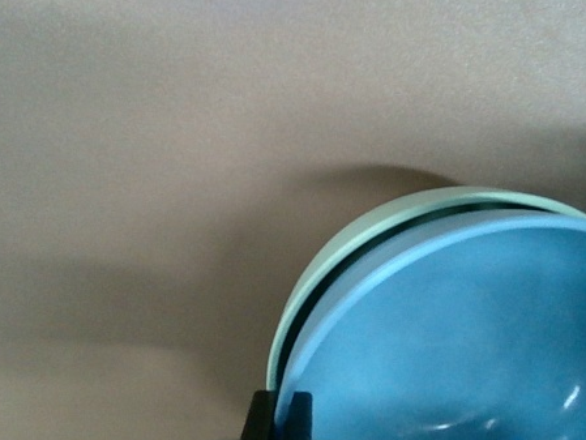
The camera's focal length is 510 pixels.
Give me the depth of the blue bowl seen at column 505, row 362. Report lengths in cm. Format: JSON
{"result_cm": 19.1}
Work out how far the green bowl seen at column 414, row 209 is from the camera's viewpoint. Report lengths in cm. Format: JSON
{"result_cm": 15.9}
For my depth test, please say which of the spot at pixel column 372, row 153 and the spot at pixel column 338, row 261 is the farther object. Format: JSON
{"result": "spot at pixel column 372, row 153"}
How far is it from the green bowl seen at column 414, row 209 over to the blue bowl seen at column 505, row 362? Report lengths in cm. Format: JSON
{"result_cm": 8.1}
